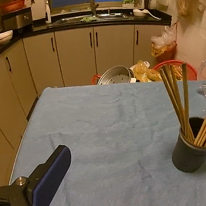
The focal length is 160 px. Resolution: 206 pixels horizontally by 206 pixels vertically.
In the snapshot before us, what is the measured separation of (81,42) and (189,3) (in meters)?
0.955

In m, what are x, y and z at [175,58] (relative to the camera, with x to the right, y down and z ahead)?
(0.612, -0.385, 1.249)

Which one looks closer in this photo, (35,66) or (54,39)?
(54,39)

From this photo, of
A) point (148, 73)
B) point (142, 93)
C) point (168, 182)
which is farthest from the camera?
point (148, 73)

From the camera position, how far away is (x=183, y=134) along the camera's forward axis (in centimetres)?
25.8

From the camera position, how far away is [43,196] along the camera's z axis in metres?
0.073

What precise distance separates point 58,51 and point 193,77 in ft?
3.907

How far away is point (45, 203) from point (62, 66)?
1585mm

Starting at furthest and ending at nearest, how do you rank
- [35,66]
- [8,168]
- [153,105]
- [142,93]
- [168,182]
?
[35,66] > [8,168] > [142,93] > [153,105] > [168,182]

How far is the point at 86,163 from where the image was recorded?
34.2 cm

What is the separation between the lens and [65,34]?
1.348 m

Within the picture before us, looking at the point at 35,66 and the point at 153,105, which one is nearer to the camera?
the point at 153,105

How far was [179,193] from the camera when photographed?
25.6cm

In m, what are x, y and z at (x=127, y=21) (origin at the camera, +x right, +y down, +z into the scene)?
(0.186, -0.713, 1.275)

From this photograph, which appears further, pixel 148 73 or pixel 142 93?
pixel 148 73

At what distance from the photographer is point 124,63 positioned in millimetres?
1536

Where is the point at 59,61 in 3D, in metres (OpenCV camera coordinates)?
(-0.437, -0.397, 1.520)

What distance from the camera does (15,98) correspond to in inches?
51.36

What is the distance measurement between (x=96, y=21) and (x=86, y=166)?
127.8 cm

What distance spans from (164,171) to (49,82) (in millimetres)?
1595

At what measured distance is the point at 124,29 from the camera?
1315 millimetres

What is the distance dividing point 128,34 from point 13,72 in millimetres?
1076

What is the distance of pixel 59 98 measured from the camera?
0.541m
